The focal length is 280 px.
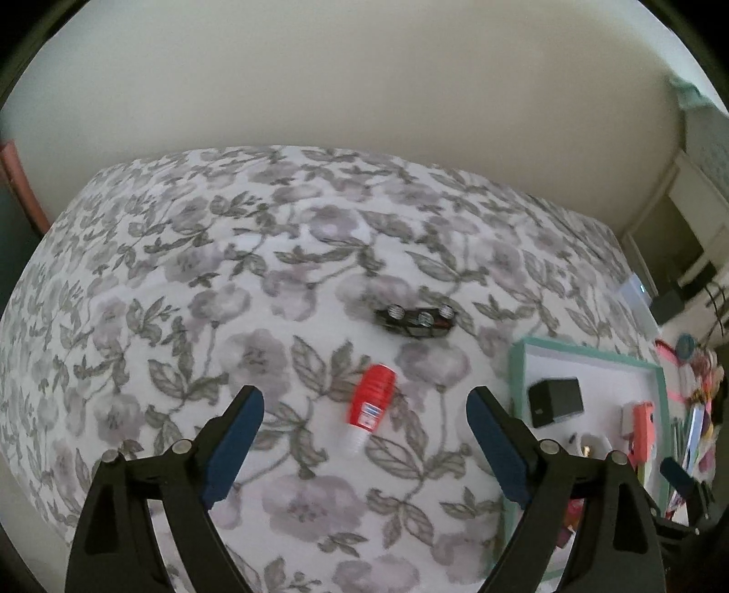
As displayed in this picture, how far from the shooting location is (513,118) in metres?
0.339

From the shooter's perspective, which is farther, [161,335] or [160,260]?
[160,260]

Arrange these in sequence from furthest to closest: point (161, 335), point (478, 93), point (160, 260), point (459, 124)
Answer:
point (459, 124) > point (478, 93) > point (160, 260) > point (161, 335)

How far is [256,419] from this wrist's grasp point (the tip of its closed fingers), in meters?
0.053

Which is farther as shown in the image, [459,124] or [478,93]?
[459,124]

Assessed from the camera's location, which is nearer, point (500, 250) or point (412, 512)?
point (412, 512)

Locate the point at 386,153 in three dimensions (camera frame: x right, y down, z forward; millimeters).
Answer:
(40, -283, 436)

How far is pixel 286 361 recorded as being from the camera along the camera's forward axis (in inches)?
9.21

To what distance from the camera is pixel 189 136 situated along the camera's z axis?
412 mm

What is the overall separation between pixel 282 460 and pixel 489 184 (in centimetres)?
47.7

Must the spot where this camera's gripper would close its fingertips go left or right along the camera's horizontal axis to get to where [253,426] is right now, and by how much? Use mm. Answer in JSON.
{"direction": "left", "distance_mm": 42}

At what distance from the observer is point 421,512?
0.584 ft

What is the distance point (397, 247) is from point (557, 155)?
0.394 metres

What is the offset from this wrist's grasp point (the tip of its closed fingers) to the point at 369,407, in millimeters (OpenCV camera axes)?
(5, 35, 71)

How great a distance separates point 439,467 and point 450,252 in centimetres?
22.9

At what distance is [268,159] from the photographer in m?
0.392

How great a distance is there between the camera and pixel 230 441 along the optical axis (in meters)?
0.076

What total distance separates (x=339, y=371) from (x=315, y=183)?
0.881 ft

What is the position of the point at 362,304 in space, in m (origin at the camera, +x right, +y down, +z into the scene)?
(0.000, -0.009, 0.267)

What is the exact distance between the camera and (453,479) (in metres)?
0.192

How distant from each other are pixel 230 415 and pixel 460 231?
315 mm

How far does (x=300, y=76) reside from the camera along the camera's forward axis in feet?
1.093

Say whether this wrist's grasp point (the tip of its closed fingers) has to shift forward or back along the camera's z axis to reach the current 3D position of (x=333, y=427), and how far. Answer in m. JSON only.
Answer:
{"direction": "forward", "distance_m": 0.079}

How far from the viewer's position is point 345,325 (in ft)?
0.839

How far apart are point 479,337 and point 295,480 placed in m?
0.210

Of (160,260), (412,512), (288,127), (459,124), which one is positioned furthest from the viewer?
(288,127)

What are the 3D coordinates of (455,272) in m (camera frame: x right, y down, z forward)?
(0.102, -0.045, 0.295)
